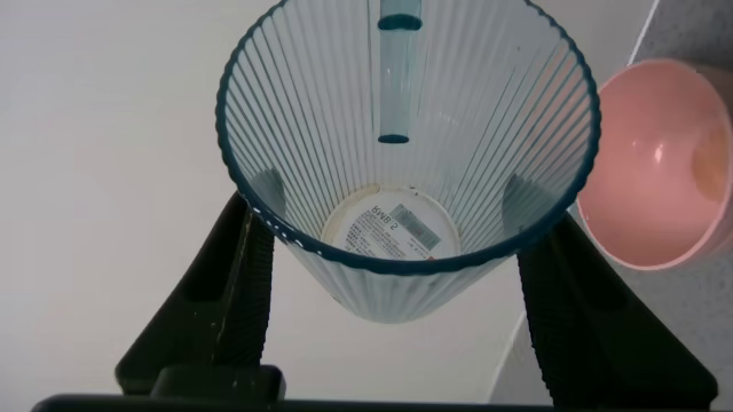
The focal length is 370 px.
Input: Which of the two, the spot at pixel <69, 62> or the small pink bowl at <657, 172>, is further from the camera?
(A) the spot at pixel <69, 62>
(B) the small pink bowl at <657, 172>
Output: (A) the spot at pixel <69, 62>
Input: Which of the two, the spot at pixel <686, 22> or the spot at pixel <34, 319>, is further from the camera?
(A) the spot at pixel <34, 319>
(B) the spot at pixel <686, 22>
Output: (A) the spot at pixel <34, 319>
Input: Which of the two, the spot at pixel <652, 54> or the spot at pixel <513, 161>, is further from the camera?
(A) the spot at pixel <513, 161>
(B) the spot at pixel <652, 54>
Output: (B) the spot at pixel <652, 54>
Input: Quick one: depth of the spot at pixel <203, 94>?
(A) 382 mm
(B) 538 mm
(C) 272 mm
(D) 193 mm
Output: (A) 382 mm
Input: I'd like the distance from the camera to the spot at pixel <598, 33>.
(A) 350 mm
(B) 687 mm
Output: (A) 350 mm
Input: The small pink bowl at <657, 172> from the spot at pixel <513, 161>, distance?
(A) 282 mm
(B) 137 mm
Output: (A) 282 mm
